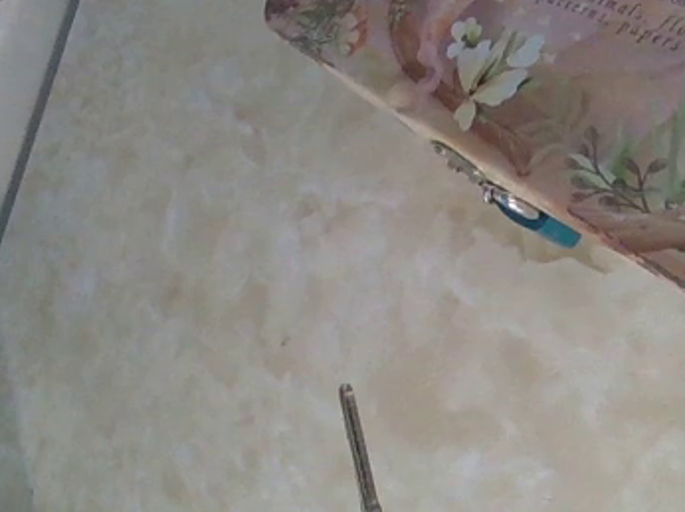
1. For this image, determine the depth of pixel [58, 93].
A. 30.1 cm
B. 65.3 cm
B.
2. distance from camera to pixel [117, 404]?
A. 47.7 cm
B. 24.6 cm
A.
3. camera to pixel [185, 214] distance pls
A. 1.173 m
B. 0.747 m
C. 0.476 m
C.
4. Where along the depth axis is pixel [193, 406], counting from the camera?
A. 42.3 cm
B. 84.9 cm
A.
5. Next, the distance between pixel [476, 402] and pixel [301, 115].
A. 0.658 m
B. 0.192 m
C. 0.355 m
B.
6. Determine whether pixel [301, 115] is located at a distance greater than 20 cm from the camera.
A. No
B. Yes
B.
